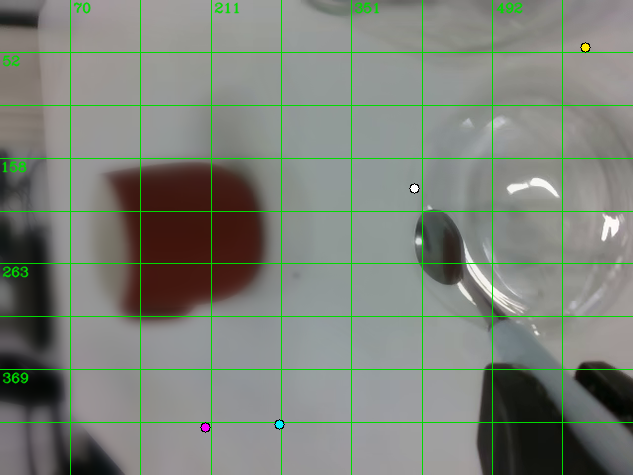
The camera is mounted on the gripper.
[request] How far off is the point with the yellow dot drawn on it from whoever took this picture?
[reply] About 19.2 cm.
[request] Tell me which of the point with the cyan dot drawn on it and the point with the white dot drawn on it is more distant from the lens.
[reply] The point with the cyan dot drawn on it.
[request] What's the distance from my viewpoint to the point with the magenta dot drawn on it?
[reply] About 48.3 cm.
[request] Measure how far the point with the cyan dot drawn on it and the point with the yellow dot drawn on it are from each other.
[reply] About 28.2 cm.
